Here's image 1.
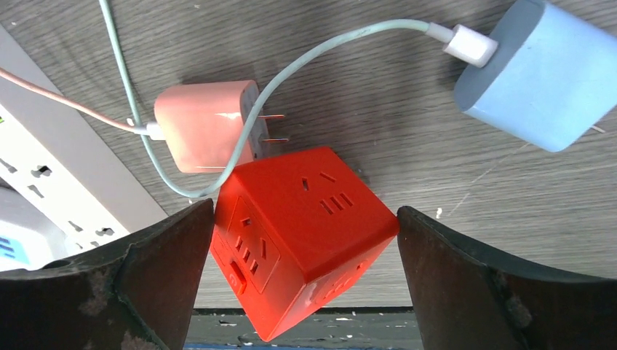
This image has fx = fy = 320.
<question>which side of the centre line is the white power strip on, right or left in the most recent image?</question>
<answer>Left</answer>
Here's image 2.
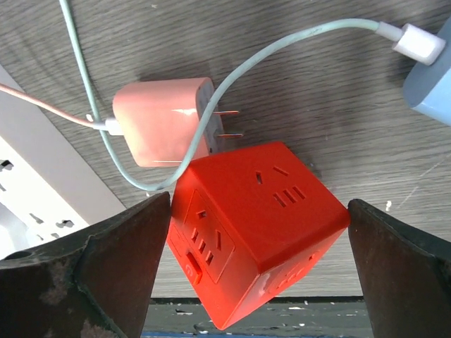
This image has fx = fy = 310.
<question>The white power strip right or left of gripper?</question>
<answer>Left</answer>
